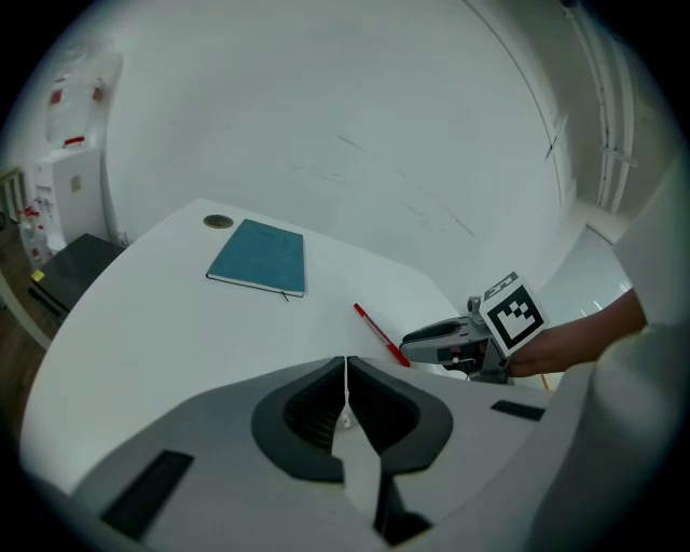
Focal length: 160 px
Operator: Assess if the point at 348,138 is at a larger distance from the camera than the point at 349,326.
Robot: yep
Operator: Estimate how far from the lens the teal notebook at pixel 260,258 is. A rough figure will do.
Robot: 27 cm
Operator: Estimate the distance from the camera to the point at 381,219. A rough figure will do.
Robot: 72 cm
Operator: What distance separates the point at 483,349 from the camera? A rough figure will do.
Robot: 15 cm
Operator: Between the point at 386,355 and the point at 355,247, which is at greater depth?
Robot: the point at 355,247
Operator: What is the depth value of the point at 274,228? A rough figure will do.
Robot: 37 cm
